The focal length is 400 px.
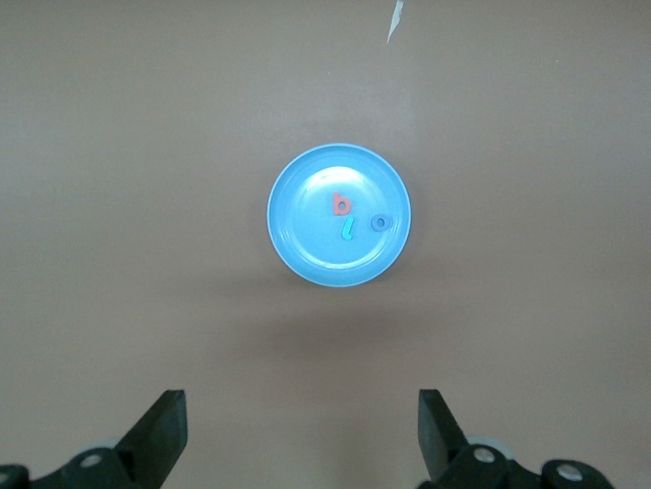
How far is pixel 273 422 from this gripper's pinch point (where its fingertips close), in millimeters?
506

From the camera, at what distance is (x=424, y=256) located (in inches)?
22.59

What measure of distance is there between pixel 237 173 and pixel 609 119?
20.59 inches

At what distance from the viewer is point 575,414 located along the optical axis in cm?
60.9

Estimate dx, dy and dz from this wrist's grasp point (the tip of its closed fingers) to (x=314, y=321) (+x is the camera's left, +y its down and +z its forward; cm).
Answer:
(1.0, 4.6, 42.7)

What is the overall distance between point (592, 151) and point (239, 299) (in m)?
0.546

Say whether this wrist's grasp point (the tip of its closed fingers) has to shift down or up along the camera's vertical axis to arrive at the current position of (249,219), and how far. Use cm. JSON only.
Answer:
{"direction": "up", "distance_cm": 10.5}

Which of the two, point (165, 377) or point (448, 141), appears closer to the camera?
point (448, 141)

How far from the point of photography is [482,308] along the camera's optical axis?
585 mm

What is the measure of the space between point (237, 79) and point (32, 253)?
39.8 cm

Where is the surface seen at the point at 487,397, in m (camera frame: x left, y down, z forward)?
(-0.246, 0.230, 0.606)

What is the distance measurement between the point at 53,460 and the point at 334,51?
767mm

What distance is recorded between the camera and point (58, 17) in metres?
0.529

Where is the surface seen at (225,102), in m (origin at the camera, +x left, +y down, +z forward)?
(0.143, -0.202, 0.543)

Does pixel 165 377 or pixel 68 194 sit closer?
pixel 68 194

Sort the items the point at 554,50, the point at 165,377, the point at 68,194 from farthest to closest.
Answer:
the point at 165,377 → the point at 68,194 → the point at 554,50

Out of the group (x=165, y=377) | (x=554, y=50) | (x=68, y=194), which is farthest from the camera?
(x=165, y=377)

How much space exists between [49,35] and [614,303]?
888mm

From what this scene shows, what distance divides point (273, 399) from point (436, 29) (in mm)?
584

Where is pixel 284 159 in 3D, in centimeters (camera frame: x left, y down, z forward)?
(6.2, -12.6, 55.4)

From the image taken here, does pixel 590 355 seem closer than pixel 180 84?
No

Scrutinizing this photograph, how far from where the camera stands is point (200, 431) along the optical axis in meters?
0.623

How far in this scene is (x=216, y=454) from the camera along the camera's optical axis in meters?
0.630

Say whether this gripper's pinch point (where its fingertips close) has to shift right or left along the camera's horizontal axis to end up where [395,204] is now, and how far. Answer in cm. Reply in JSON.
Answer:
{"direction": "right", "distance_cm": 10.3}

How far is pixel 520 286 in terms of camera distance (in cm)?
57.9

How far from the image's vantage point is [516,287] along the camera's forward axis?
0.579 metres

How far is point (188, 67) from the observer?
536 millimetres
